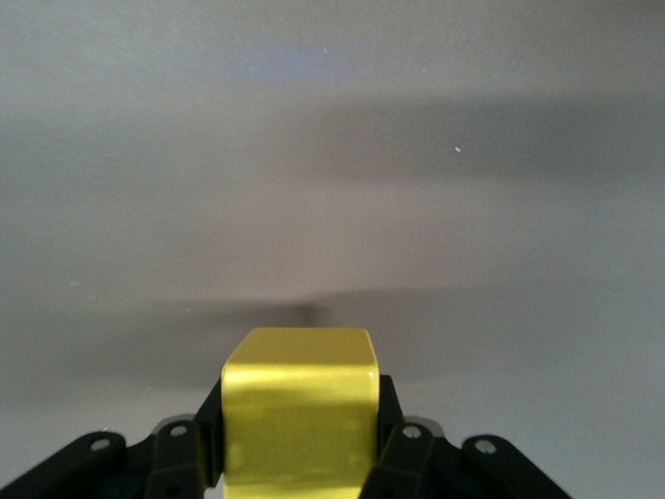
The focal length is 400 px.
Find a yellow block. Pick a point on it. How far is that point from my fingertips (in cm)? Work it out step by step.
Where the fingertips would meet: at (308, 397), depth ≈ 16.4 cm
Yellow block: at (298, 385), depth ≈ 13.2 cm
Forward = object depth - fingertip depth = 13.2 - 16.4 = -3.2 cm
Right of the fingertips ≈ -0.1 cm
Down from the fingertips ≈ -1.6 cm
Straight-line distance = sqrt(forward^2 + right^2 + down^2) = sqrt((-3.2)^2 + (-0.1)^2 + (-1.6)^2) = 3.6 cm
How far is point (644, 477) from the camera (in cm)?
26.3
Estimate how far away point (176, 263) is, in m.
0.18
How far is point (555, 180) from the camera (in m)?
0.18
